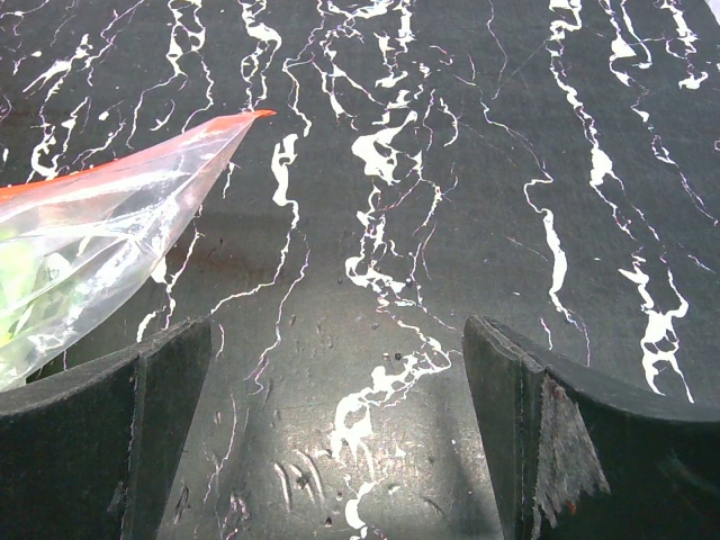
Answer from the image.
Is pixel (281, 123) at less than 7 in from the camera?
no
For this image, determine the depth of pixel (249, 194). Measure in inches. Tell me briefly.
The estimated depth of pixel (249, 194) from the camera is 9.5 in.
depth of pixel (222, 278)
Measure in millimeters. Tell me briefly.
Measured from the camera, pixel (222, 278) is 217 mm away.
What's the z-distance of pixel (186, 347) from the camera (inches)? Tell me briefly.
Seen from the camera, pixel (186, 347) lies at a depth of 4.8 in.
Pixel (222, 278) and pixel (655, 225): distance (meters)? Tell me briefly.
A string stretched from pixel (222, 278) to pixel (655, 225) would measure 0.221 m.
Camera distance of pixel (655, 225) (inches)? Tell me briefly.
The depth of pixel (655, 225) is 8.9 in.
